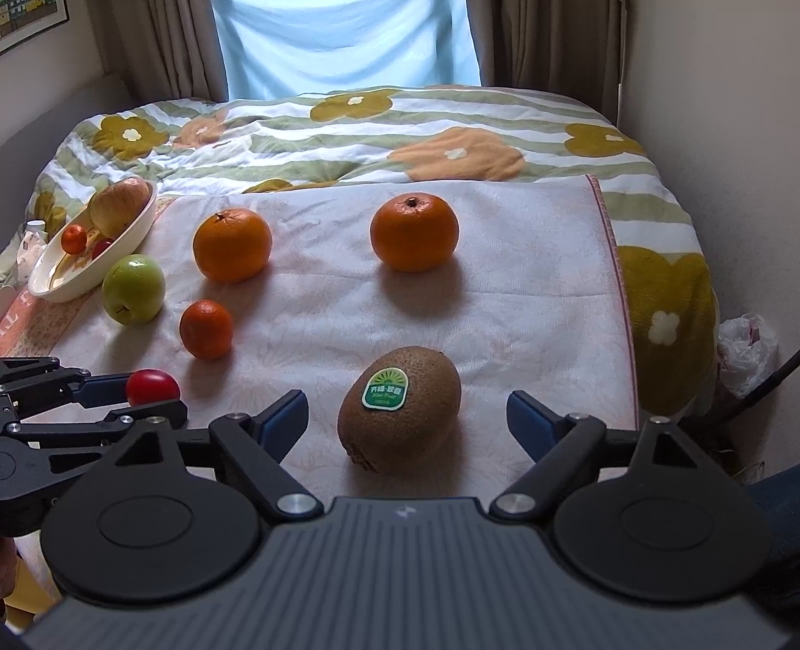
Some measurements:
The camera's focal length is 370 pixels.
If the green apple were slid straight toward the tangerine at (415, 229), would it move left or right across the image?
Right
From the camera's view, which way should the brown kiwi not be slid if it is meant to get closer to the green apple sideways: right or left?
Right
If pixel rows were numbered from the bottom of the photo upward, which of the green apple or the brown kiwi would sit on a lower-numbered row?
The brown kiwi
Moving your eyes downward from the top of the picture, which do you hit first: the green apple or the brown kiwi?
The green apple
